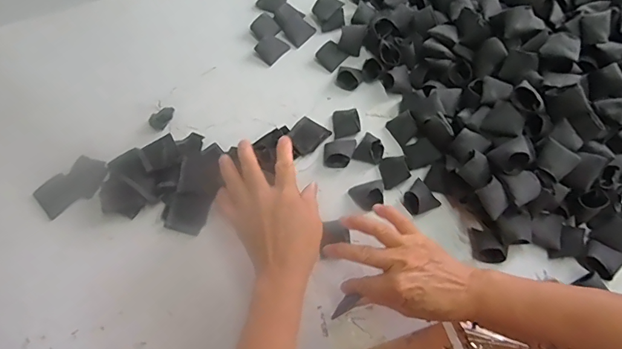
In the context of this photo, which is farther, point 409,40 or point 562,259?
point 409,40

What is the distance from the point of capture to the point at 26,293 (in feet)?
1.69

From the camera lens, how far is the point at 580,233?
0.45 meters

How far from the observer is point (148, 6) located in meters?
0.76

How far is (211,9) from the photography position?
73.1 cm

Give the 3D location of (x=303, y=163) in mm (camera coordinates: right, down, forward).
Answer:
(-9, -14, 555)

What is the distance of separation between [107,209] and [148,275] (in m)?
0.10

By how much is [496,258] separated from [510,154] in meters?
0.12

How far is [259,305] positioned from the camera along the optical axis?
0.35 metres

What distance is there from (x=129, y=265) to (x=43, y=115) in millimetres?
292

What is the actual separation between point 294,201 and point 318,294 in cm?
13.2

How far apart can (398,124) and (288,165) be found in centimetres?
20.7

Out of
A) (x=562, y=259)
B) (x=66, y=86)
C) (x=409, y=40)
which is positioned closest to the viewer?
(x=562, y=259)

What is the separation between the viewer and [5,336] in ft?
1.59

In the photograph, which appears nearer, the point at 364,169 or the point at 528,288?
the point at 528,288

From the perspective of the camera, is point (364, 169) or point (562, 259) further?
point (364, 169)

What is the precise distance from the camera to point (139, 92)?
651mm

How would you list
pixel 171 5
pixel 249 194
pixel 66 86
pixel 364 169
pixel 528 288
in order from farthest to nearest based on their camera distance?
pixel 171 5
pixel 66 86
pixel 364 169
pixel 249 194
pixel 528 288

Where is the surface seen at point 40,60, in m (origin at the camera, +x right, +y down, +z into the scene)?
(-0.427, -0.180, 0.708)

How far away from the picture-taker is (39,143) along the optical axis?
61.9cm

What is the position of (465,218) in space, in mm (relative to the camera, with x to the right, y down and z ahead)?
(191, 54, 497)

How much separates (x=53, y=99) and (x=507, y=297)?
67.7 cm

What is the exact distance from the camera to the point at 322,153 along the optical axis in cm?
56.2
